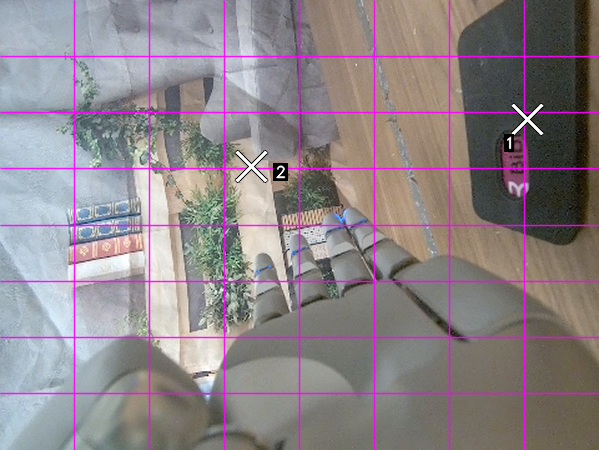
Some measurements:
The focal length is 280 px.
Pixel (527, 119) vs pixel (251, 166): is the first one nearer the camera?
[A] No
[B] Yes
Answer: B
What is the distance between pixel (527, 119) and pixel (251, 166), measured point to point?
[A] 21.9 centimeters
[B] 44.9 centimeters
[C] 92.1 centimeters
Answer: B
